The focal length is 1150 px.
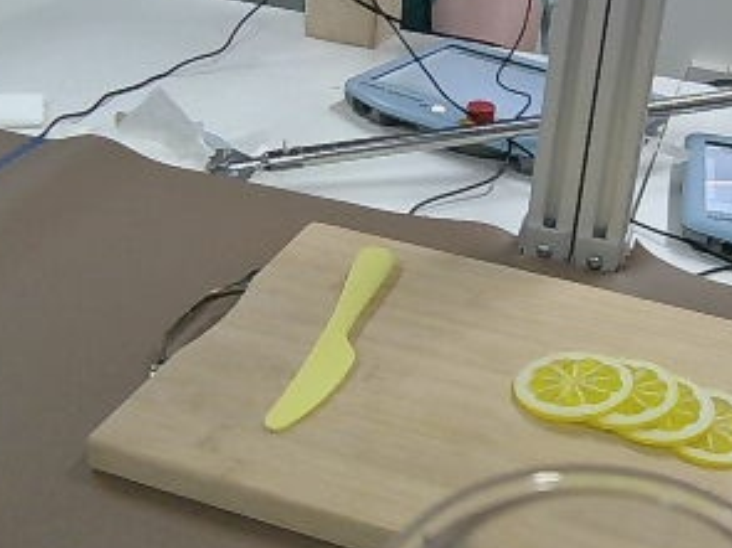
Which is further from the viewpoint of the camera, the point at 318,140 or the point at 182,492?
the point at 318,140

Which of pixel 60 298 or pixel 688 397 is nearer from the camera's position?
pixel 688 397

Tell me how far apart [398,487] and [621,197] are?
0.847ft

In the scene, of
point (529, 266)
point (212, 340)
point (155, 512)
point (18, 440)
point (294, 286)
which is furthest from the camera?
point (529, 266)

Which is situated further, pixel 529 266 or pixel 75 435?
pixel 529 266

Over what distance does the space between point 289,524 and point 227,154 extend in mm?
566

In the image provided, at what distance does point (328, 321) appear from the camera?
62.5 centimetres

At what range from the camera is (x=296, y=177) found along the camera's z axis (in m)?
1.03

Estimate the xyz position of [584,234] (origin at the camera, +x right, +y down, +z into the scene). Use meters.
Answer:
(0.135, -0.024, 0.703)

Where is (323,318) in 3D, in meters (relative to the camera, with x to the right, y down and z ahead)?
(-0.022, 0.024, 0.628)

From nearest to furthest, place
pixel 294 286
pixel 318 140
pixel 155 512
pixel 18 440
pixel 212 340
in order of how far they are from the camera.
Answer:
pixel 155 512 → pixel 18 440 → pixel 212 340 → pixel 294 286 → pixel 318 140

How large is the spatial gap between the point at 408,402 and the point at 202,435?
0.10 metres

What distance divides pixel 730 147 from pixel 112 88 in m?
0.65

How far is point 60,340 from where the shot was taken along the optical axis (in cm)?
63.3

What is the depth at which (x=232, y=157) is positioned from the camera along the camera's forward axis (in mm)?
1023

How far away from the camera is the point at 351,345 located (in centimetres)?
60.5

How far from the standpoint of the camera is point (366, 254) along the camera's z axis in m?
0.68

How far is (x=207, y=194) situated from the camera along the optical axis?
78.6 cm

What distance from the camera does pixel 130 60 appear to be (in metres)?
1.30

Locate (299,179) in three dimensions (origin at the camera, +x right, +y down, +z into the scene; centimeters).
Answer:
(-5.9, -8.4, 102.9)

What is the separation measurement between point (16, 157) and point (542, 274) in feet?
1.24

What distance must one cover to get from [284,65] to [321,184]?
1.127ft

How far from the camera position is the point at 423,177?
1.06 m
